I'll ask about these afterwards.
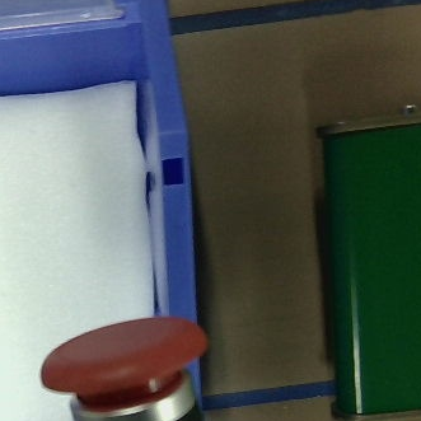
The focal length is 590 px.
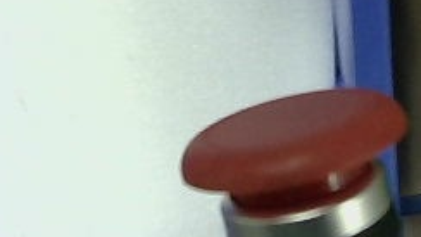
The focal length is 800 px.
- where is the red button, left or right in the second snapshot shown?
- right
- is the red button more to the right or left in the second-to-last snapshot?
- left
